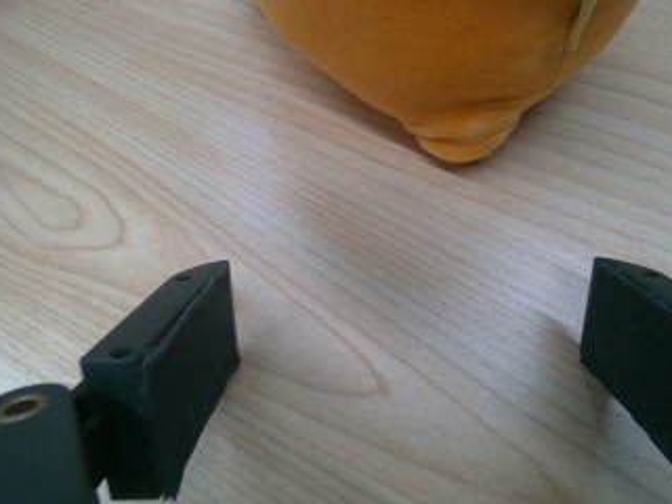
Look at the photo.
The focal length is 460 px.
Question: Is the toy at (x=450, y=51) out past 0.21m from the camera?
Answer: Nope

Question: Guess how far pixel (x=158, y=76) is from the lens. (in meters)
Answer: Around 0.157m

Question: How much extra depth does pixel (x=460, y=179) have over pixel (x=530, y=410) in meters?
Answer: Around 0.031m

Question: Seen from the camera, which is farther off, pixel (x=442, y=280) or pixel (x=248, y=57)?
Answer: Pixel (x=248, y=57)

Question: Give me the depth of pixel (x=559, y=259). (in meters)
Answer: Around 0.115m

